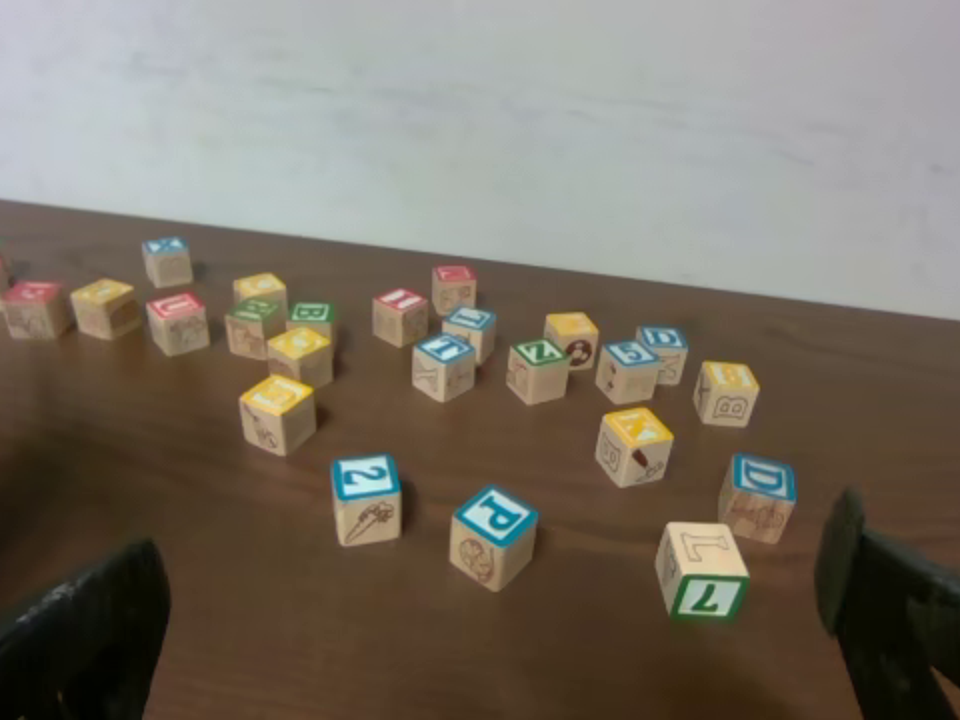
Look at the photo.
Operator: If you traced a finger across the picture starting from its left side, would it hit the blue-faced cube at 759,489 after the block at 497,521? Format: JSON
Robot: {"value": "yes"}
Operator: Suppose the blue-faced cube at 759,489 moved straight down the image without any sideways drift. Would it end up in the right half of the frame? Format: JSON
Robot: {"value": "yes"}
